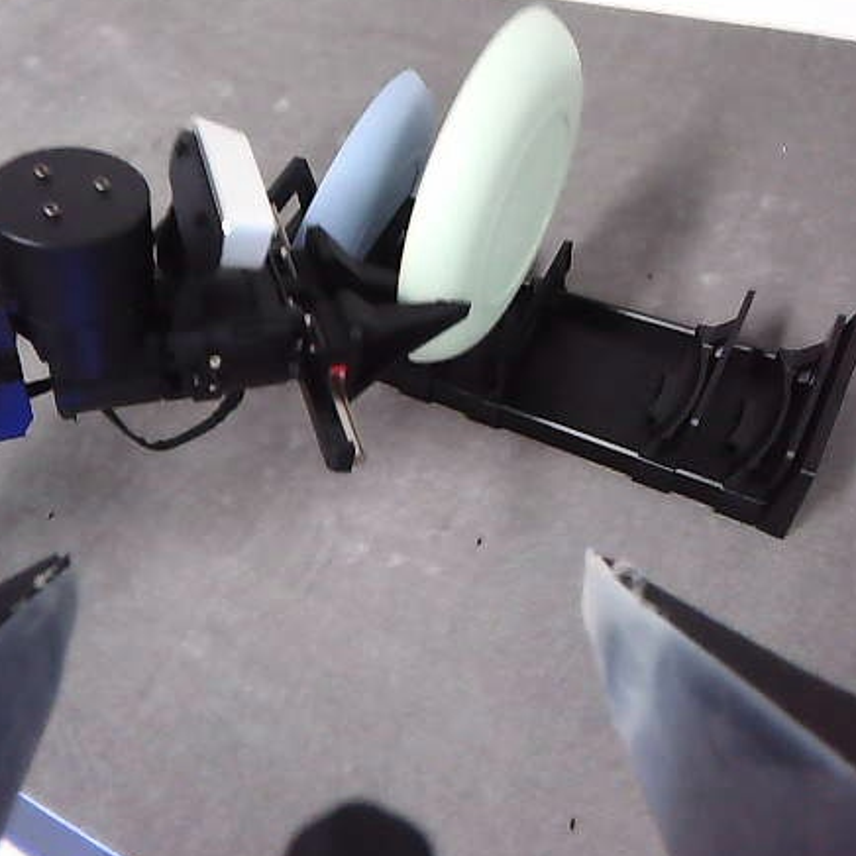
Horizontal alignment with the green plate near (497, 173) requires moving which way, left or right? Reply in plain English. In this image, the green plate near (497, 173) sits on the gripper's right.
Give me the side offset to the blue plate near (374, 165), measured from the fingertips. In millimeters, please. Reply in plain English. The side offset from the fingertips to the blue plate near (374, 165) works out to 16 mm right.
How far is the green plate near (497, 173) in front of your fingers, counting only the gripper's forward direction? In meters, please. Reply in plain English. For the fingertips to be even with the green plate near (497, 173), the arm must advance 0.300 m.
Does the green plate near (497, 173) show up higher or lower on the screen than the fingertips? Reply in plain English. In the picture, the green plate near (497, 173) appears higher than the fingertips.
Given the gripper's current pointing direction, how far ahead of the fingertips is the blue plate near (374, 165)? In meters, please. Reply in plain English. The along-axis distance from the fingertips to the blue plate near (374, 165) works out to 0.398 m.
